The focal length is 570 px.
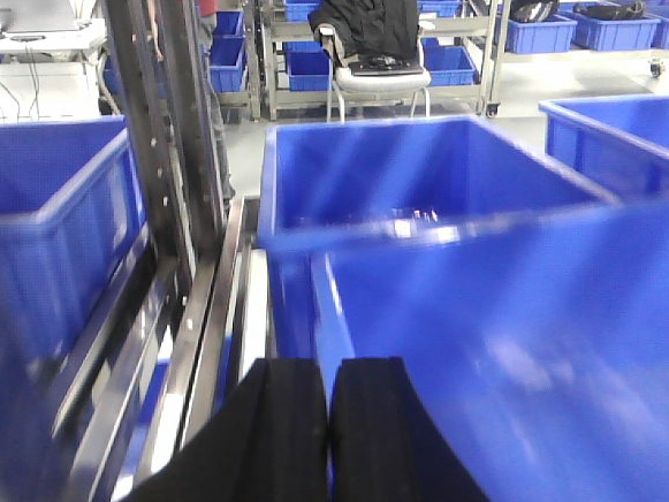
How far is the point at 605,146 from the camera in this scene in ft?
2.675

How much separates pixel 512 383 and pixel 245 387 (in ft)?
1.555

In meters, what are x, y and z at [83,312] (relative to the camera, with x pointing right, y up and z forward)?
(-0.294, -0.072, 0.665)

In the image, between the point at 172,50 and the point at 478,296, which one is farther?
the point at 172,50

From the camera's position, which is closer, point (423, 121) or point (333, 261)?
point (333, 261)

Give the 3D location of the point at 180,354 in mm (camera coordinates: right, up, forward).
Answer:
(-162, -108, 596)

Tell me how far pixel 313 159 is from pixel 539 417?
551 millimetres

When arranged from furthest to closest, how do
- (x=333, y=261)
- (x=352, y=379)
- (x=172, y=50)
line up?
(x=172, y=50)
(x=333, y=261)
(x=352, y=379)

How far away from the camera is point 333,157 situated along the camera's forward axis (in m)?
0.925

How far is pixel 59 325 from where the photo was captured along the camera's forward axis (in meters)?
0.606

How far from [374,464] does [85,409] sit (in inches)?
21.18

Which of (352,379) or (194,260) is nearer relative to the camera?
(352,379)

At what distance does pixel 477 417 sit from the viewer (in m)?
0.508

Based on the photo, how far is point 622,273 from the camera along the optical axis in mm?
513

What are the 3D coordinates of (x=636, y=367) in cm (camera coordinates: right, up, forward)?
(27.9, -10.8, 54.4)

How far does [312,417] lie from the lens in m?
0.095

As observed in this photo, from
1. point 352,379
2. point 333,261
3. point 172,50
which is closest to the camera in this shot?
point 352,379

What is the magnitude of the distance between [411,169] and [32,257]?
1.966 feet

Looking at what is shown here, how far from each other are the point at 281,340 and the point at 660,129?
0.849 metres

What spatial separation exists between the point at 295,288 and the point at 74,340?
0.292 metres

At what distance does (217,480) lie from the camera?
0.256 feet

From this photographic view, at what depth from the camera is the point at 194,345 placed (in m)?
0.607

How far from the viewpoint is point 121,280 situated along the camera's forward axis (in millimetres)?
748
